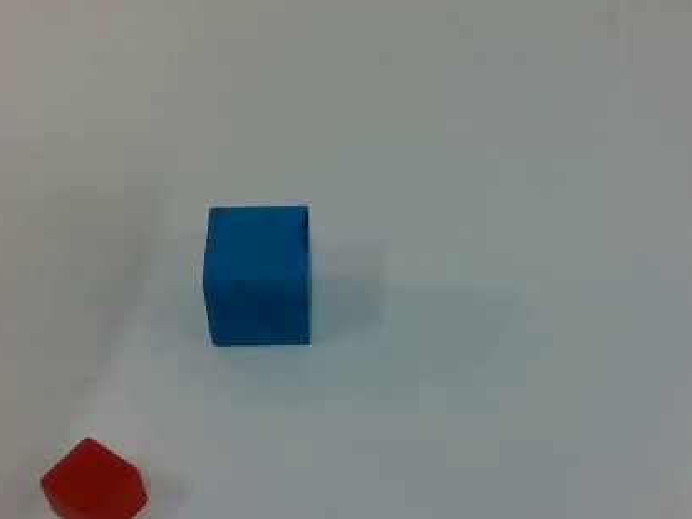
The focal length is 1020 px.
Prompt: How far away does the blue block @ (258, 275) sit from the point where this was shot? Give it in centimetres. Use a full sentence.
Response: The distance between the lens and the blue block @ (258, 275) is 47.0 cm.

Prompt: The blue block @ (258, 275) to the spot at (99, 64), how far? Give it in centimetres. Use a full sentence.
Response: In the real scene, the blue block @ (258, 275) and the spot at (99, 64) are separated by 27.1 cm, point to point.

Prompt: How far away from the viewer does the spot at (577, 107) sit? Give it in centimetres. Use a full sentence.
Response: Looking through the camera, the spot at (577, 107) is about 64.0 cm away.

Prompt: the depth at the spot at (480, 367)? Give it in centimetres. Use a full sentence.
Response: Measured from the camera, the spot at (480, 367) is 49.7 cm away.

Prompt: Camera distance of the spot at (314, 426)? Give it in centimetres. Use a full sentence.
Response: The distance between the camera and the spot at (314, 426) comes out to 47.3 cm.

